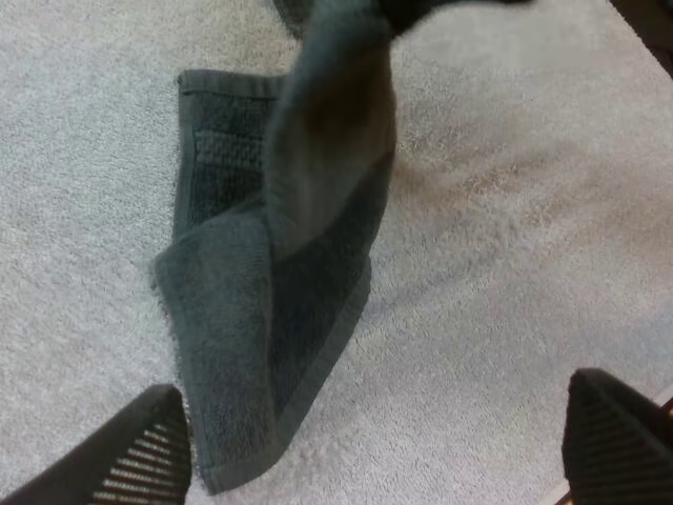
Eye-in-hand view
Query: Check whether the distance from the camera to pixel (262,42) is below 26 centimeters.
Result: No.
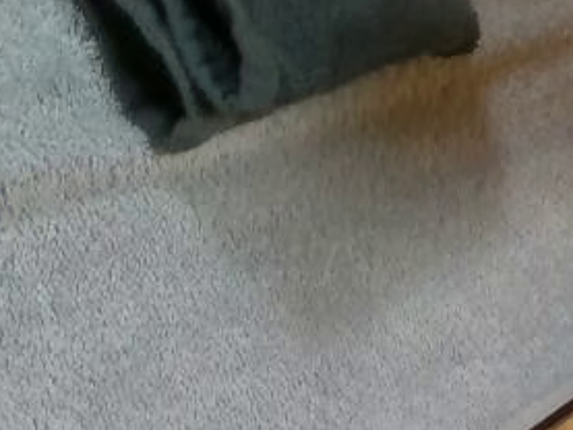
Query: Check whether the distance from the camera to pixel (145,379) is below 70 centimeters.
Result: Yes.
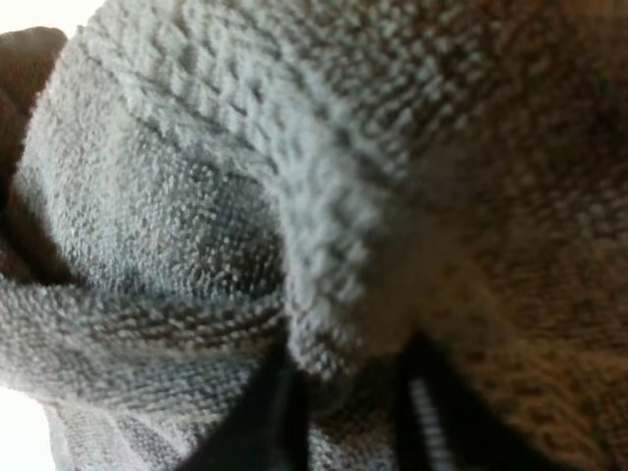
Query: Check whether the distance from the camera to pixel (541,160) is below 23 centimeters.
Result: Yes.
